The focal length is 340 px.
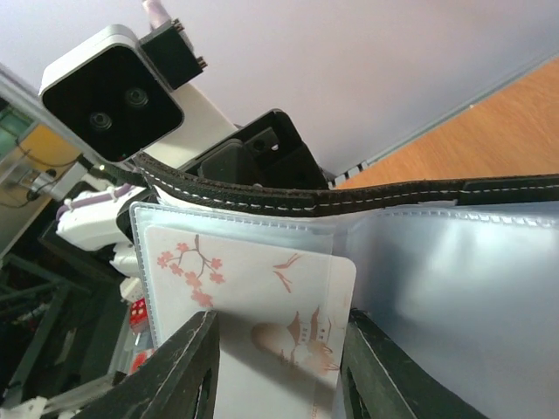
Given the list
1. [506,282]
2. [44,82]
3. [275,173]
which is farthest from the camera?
[275,173]

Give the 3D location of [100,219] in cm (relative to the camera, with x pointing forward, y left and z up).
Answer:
(36.0, 18.7, -1.3)

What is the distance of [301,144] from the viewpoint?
0.540 feet

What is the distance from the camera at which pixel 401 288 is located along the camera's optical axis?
0.09 metres

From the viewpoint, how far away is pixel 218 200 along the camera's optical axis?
0.09 metres

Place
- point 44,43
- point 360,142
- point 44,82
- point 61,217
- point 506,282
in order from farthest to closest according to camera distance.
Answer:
1. point 360,142
2. point 44,43
3. point 61,217
4. point 44,82
5. point 506,282

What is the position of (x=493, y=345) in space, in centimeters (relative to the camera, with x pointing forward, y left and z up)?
(8.3, -5.3, -3.4)

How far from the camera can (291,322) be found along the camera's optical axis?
93mm

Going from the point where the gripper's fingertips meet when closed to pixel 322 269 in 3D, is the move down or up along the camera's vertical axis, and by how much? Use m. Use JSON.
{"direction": "up", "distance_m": 0.019}

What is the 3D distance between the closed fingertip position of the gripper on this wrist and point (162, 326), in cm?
3.8

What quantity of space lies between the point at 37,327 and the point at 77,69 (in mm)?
3854

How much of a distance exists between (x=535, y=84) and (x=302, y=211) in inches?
22.34

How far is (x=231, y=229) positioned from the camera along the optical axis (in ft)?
0.29

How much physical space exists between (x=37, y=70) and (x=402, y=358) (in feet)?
2.18

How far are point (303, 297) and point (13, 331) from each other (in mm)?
3867

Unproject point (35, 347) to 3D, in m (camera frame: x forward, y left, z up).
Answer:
(3.018, 2.148, -1.253)

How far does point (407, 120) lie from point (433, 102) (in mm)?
52

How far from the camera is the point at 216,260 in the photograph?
0.09m

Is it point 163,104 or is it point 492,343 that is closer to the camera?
point 492,343

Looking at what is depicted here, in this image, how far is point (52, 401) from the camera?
787 mm

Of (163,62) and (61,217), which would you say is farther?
(61,217)

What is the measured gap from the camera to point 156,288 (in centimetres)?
10.2

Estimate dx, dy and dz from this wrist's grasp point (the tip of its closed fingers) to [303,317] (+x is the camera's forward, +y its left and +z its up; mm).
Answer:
(-4, -6, 5)

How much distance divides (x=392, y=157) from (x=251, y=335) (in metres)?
0.54

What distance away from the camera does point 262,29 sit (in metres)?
0.52

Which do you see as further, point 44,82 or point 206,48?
point 206,48

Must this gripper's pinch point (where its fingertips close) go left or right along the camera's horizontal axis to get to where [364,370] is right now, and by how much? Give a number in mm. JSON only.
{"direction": "right", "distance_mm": 18}
